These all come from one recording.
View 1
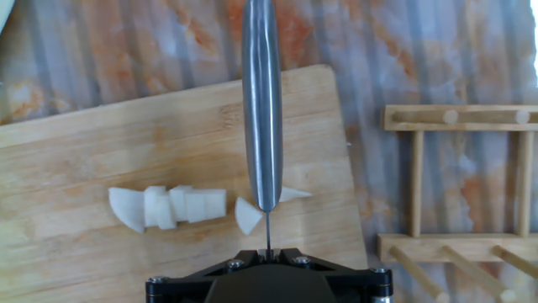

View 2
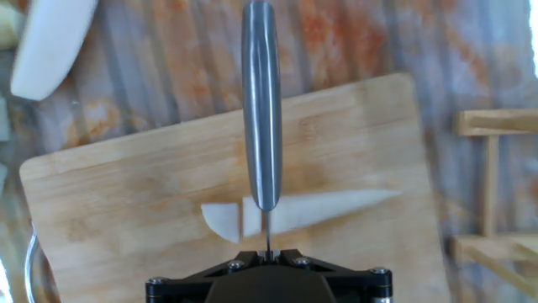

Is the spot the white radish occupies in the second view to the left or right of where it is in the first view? Right
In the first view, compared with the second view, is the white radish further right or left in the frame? Left
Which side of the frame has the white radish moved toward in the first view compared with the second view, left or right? Left
